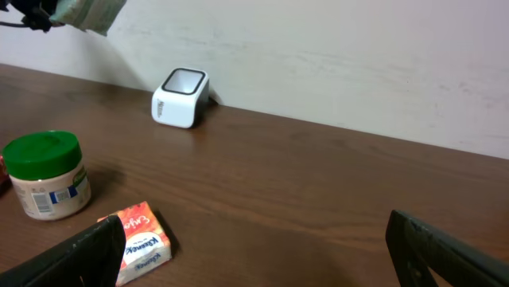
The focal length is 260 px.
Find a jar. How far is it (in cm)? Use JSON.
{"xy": [46, 171], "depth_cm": 25.4}
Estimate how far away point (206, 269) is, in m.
0.26
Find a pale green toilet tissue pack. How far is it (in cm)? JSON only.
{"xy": [87, 14], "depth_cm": 38.4}
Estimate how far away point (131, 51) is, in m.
0.63
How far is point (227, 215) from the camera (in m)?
0.32
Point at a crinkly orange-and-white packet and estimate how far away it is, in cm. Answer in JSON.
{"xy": [147, 253], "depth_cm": 23.6}
